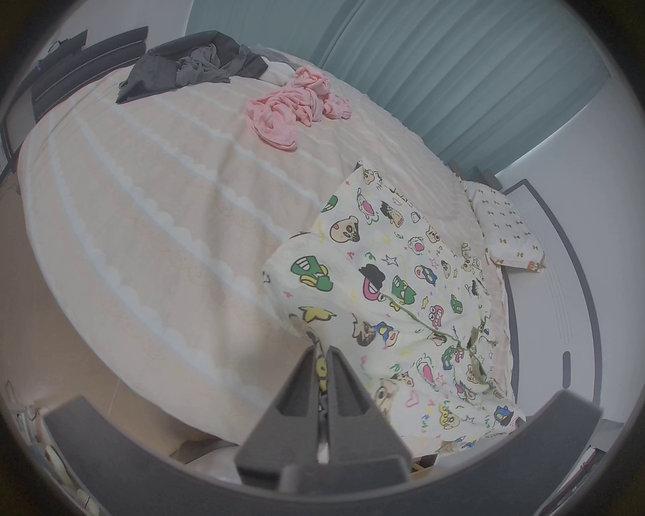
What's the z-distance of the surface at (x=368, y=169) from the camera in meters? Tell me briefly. 0.319 m.
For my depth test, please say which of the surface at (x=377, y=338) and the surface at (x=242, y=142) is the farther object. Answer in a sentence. That's the surface at (x=242, y=142).
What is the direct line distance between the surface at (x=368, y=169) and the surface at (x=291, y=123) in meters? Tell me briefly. Just about 0.175 m.
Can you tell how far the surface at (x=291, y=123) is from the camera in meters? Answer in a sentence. That's 0.278 m.
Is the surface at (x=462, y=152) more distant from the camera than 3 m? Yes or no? no
